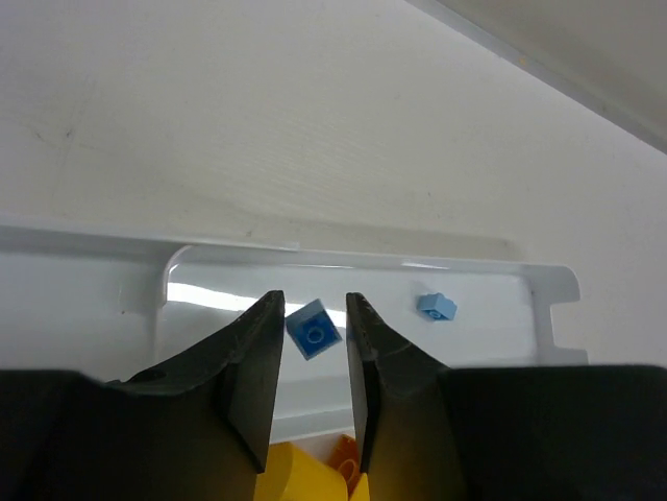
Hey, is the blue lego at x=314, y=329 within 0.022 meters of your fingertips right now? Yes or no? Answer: yes
